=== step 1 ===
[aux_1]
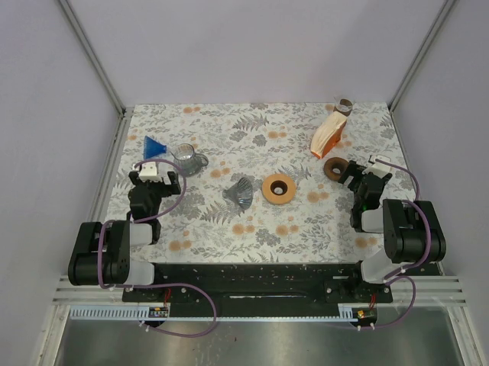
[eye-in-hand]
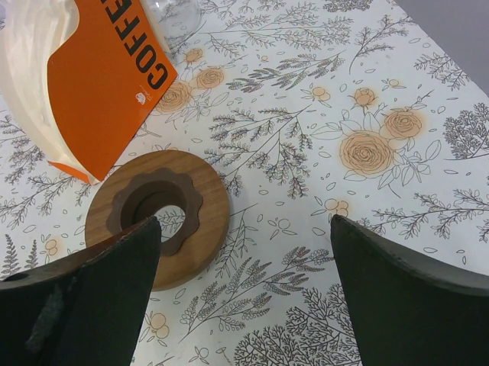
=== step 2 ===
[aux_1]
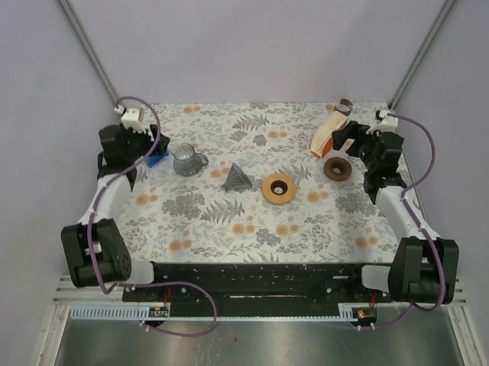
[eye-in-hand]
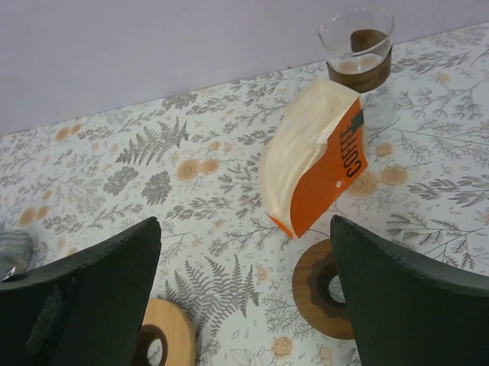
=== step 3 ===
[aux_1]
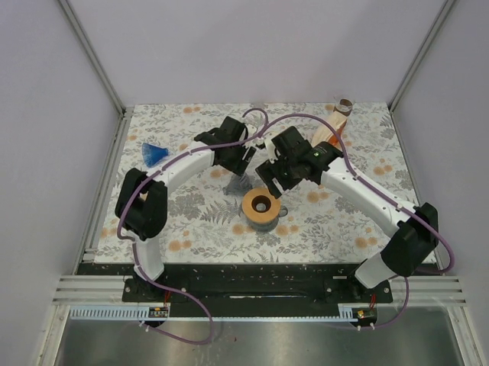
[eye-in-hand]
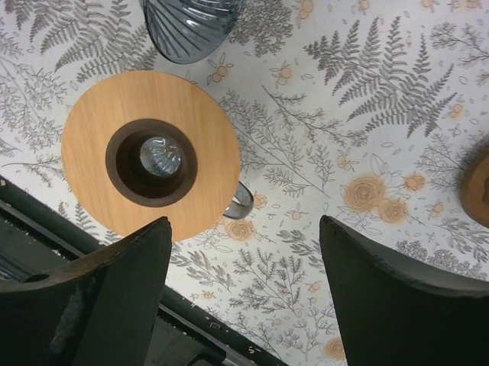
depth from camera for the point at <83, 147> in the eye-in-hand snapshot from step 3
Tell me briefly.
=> Maybe 19.7 centimeters.
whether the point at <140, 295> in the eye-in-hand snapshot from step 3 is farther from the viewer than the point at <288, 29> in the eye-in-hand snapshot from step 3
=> no
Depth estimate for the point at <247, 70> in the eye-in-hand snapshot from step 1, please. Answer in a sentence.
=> It's roughly 28.5 centimeters from the lens.
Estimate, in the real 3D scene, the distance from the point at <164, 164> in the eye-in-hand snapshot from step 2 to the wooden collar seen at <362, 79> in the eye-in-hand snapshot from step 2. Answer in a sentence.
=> It comes to 33.4 centimeters.
